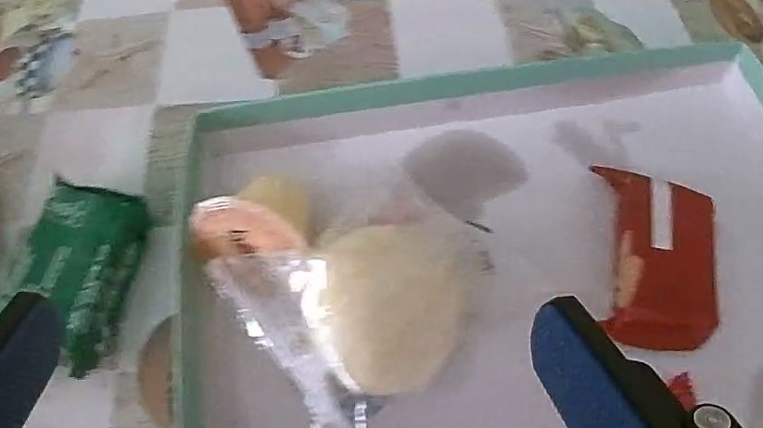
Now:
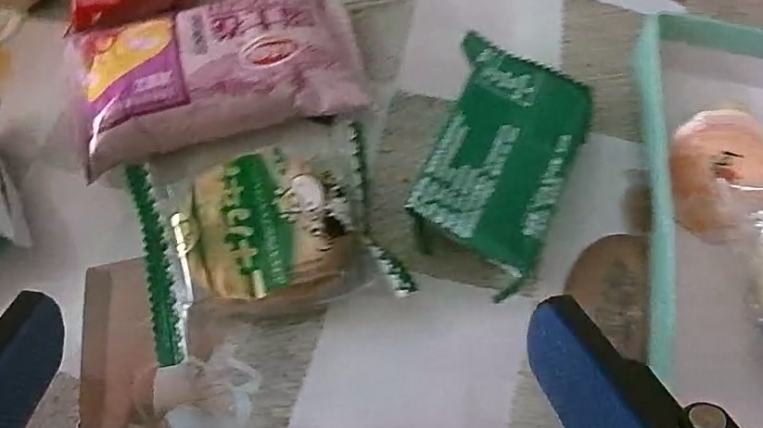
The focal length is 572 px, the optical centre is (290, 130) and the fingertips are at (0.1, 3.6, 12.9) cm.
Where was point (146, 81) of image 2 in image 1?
out of view
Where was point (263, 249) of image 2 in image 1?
out of view
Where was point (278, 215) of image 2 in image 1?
out of view
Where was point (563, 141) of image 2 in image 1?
[102, 250]
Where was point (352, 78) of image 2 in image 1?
out of view
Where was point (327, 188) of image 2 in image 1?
out of view
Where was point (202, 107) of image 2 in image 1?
out of view
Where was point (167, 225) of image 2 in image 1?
out of view
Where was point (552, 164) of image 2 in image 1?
[91, 270]
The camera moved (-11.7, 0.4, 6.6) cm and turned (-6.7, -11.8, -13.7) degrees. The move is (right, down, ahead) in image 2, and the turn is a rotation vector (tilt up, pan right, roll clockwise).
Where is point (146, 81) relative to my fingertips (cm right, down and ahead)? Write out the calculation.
Same point in image 1: out of view, so can't triangulate
Estimated depth ≈ 17.4 cm
Right of the camera ≈ -4.5 cm
Down from the camera ≈ -1.6 cm
Offset = (right, down, depth) - fingertips = (-4.5, -1.6, 17.4) - (0.1, 3.6, 12.9) = (-4.6, -5.2, 4.5) cm
Between the fingers? no
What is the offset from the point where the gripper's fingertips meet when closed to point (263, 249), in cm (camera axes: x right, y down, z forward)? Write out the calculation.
Same point in image 1: out of view, so can't triangulate
Estimated depth ≈ 15.5 cm
Right of the camera = (x - centre x) · depth / focal length = (263 - 290) · 15.5 / 572 = -0.7 cm
Down from the camera = (y - centre y) · depth / focal length = (249 - 130) · 15.5 / 572 = 3.2 cm
Offset = (right, down, depth) - fingertips = (-0.7, 3.2, 15.5) - (0.1, 3.6, 12.9) = (-0.8, -0.4, 2.6) cm
Between the fingers? no
